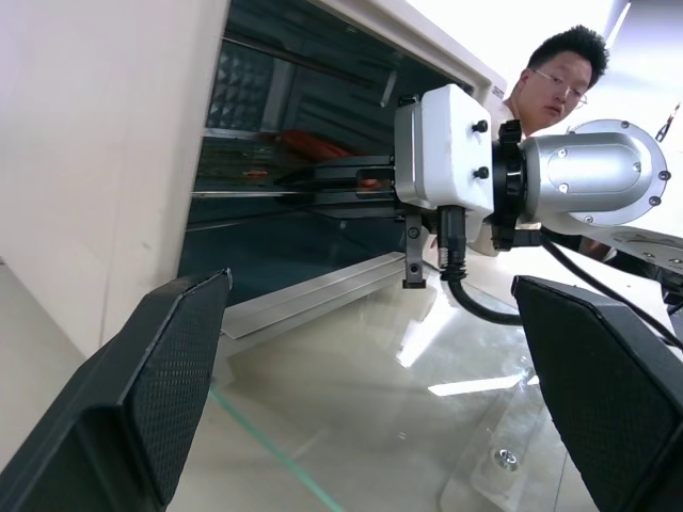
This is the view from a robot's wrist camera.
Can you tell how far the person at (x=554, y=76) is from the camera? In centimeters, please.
About 94.4 centimeters from the camera.
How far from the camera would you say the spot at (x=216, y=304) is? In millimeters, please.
It's 92 millimeters away.
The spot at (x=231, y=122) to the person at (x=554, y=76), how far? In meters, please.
About 0.842 meters.
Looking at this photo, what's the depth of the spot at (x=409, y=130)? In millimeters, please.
That's 200 millimeters.
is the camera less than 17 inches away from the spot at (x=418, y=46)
Yes.
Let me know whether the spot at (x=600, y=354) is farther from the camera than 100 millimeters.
No.
